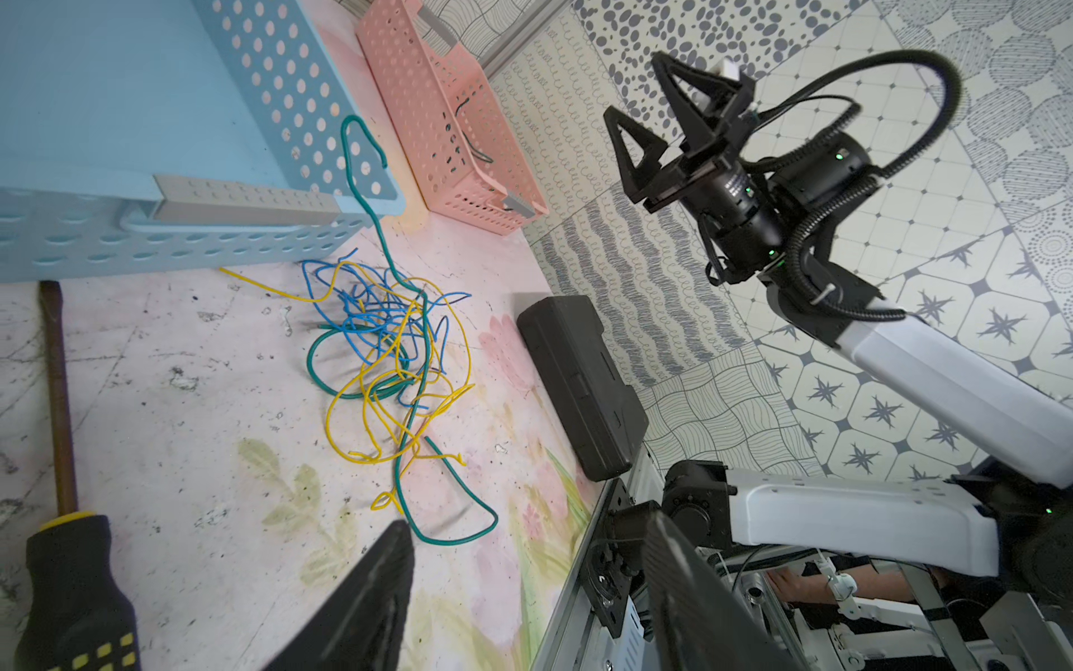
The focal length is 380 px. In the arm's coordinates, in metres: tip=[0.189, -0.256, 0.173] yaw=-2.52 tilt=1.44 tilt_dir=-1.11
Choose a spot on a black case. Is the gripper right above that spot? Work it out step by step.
Black case: pixel (579, 384)
Where the gripper would land: (230, 656)
Error right in the picture ≈ 0.238 m
Error up in the picture ≈ 0.289 m
Picture right, in the arm's axes = (cos(yaw), sin(yaw)) = (cos(-2.52), sin(-2.52)) = (-0.813, -0.582)
Picture up, in the arm's axes = (-sin(yaw), cos(yaw)) = (0.582, -0.813)
Move = error right · picture right + error up · picture up = 0.238 · (-0.813, -0.582) + 0.289 · (0.582, -0.813) = (-0.025, -0.373) m
Goal = tip + move = (0.189, -0.256) + (-0.025, -0.373) = (0.164, -0.629) m
Distance to move = √((-0.025)² + (-0.373)²) = 0.374 m
Lined up (within 0.02 m)? 0.374 ≥ 0.02, so no
